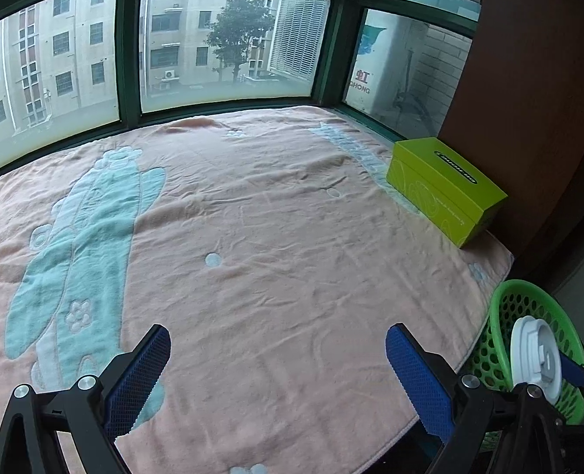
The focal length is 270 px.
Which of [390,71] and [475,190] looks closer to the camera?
[475,190]

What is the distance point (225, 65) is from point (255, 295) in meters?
0.64

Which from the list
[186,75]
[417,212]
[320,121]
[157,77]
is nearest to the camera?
[417,212]

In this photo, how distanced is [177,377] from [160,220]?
0.21 metres

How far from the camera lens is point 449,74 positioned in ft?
2.95

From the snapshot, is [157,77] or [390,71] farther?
[390,71]

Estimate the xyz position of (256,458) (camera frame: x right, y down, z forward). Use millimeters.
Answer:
(-25, 172, 155)

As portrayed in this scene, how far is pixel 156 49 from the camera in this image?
1.501 feet

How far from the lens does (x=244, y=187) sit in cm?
40.3

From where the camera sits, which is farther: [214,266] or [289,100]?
[289,100]

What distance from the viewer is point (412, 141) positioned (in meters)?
0.46

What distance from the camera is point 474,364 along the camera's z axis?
0.27m

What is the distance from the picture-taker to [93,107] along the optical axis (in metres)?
0.45

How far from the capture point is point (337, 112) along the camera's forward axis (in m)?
0.82

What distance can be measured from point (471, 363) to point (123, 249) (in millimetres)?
487

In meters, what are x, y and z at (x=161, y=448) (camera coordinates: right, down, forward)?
(-0.101, 0.167, 0.143)

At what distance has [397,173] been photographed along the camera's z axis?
47.5 centimetres

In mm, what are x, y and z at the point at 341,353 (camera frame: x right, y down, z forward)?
(49, 111, 238)

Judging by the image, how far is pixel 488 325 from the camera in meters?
0.28

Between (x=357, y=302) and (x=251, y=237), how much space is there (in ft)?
0.49

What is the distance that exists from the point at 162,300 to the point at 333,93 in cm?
84.7

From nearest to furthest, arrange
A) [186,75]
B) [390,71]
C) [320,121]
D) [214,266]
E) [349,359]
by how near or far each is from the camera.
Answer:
[349,359]
[214,266]
[186,75]
[320,121]
[390,71]

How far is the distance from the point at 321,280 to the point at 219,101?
61.1 centimetres
